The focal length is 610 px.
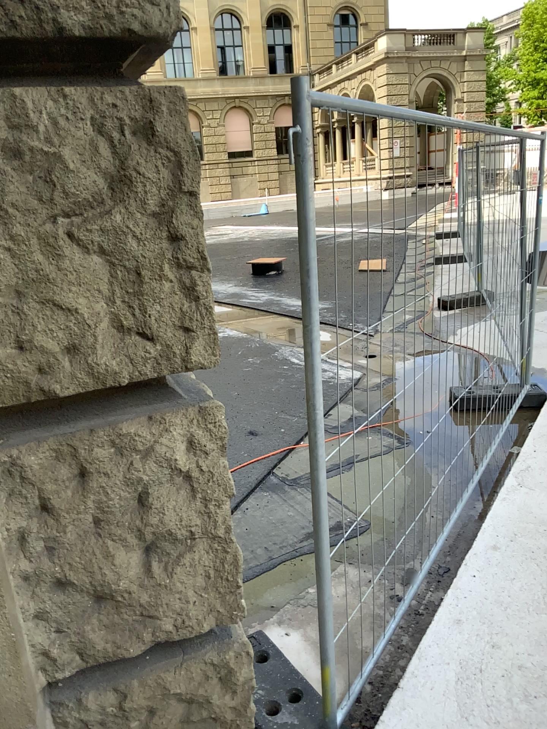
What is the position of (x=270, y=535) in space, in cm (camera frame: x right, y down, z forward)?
(-2, 90, 317)

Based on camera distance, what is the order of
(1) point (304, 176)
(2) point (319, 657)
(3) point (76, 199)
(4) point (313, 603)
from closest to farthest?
(3) point (76, 199) < (1) point (304, 176) < (2) point (319, 657) < (4) point (313, 603)

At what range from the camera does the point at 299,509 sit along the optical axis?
3414 mm

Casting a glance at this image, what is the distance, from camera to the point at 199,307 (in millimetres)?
994

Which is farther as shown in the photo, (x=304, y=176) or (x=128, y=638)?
(x=304, y=176)

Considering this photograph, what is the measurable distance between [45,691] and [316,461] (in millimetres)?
789

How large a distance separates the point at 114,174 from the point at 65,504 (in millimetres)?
531

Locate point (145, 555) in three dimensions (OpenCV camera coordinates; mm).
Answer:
(-229, 341, 1072)

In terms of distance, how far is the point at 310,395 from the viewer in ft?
4.91

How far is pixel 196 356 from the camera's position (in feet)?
3.32

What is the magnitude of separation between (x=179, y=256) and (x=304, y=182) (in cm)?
51

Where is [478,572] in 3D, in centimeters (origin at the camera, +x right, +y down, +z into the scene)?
(82, 84, 242)

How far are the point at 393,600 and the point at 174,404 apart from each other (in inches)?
79.2

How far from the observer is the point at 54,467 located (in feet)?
3.18

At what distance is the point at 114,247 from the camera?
3.02 ft

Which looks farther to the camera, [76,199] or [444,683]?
[444,683]

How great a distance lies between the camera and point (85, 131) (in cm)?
87

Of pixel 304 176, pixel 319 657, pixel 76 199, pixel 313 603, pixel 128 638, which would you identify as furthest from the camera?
pixel 313 603

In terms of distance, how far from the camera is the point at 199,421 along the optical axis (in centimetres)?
103

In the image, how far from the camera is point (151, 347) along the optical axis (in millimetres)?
979

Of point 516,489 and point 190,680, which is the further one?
point 516,489

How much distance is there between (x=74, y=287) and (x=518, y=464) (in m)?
3.18

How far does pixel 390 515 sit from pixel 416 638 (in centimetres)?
94
